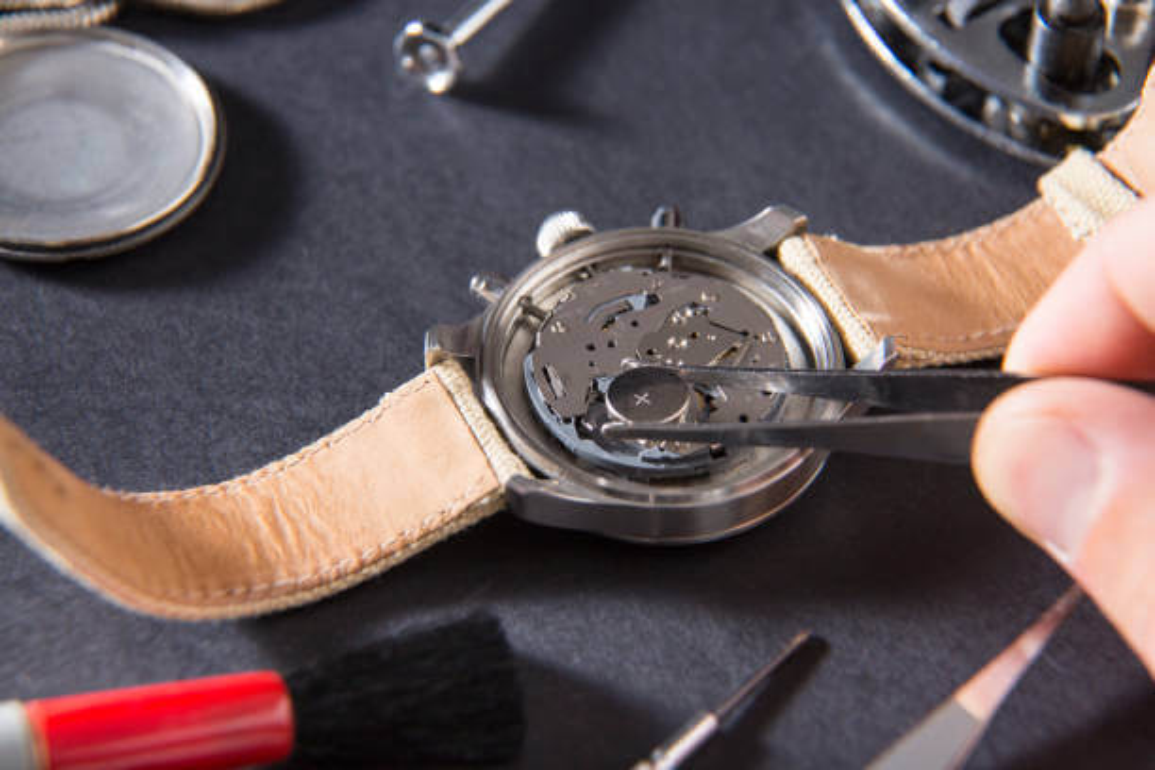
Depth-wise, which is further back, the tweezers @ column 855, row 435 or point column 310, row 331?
point column 310, row 331

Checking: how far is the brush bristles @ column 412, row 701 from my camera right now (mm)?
225 mm

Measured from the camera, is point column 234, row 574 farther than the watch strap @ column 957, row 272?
no

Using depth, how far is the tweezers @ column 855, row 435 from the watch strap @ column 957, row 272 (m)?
0.057 m

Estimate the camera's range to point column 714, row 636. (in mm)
242 mm

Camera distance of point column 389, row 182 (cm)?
29.2 cm

